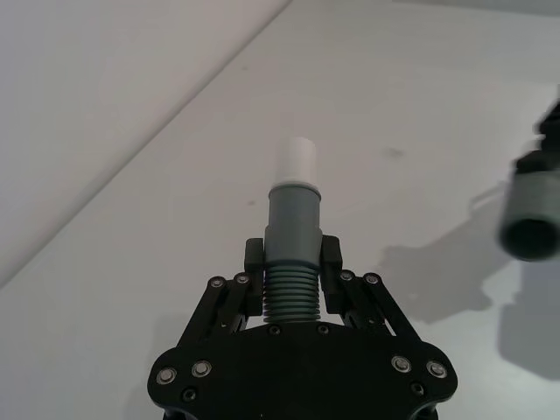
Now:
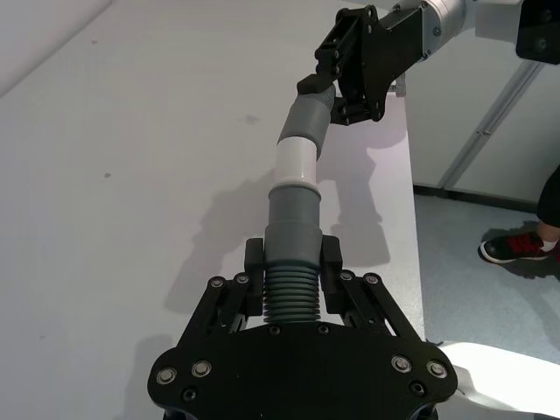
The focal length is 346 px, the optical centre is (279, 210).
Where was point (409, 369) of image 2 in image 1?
on the gripper
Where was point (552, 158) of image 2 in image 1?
out of view
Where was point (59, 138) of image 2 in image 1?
[208, 170]
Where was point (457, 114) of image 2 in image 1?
out of view
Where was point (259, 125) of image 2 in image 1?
[399, 160]
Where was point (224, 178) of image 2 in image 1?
[362, 219]
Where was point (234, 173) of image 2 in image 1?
[372, 213]
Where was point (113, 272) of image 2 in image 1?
hidden
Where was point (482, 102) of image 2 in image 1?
out of view
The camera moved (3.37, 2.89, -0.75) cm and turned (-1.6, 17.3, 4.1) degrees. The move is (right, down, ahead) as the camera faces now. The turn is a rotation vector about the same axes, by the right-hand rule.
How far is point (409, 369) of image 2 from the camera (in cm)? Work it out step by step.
In image 1: it moves with the camera, so can't triangulate
Estimated depth ≈ 10.9 cm
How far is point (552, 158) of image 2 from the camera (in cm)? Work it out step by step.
In image 1: out of view, so can't triangulate
Estimated depth ≈ 120.2 cm
